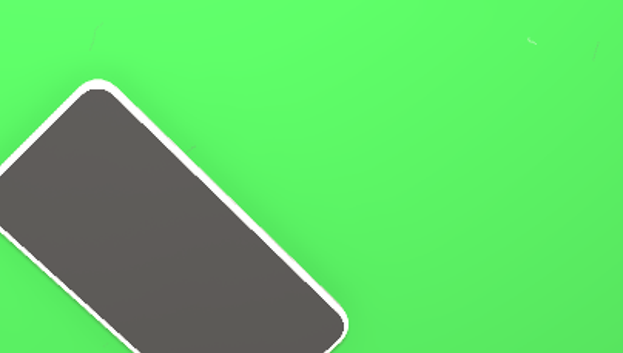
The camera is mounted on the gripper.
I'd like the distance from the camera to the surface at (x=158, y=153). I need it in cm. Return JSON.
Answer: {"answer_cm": 36.1}
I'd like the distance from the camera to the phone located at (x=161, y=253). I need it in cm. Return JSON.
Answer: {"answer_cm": 37.1}
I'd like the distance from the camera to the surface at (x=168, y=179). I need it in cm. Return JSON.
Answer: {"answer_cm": 36.4}
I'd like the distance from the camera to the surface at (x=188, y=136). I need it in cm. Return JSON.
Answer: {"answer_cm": 37.0}
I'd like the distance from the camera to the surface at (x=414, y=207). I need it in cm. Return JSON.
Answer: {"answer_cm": 39.3}
